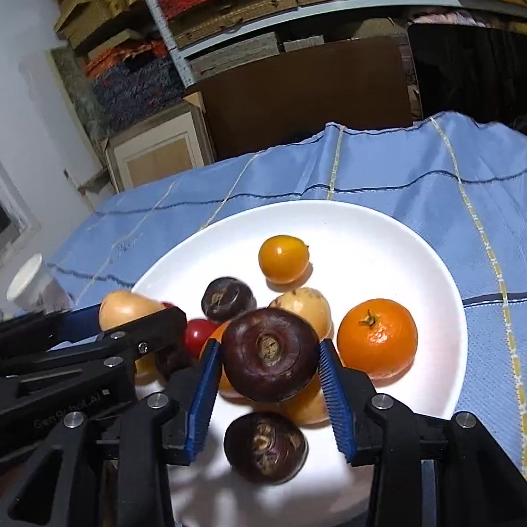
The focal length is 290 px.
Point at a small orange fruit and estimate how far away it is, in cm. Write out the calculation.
Pixel: (284, 259)
Opposite edges: (284, 234), (284, 285)
Size in pixels = 285 - 234 = 51 px
True size ≈ 3.7 cm
Distance from the camera = focal length * true size / size in pixels = 290 * 3.7 / 51 = 21.0 cm
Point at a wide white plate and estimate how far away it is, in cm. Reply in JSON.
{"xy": [400, 244], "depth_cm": 19.2}
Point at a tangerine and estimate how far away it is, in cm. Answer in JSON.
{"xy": [377, 336], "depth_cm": 13.4}
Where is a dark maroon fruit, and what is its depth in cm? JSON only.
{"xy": [271, 360], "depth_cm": 11.1}
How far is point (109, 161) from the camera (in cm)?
129.7
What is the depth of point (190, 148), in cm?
115.1
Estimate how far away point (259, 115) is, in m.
1.050
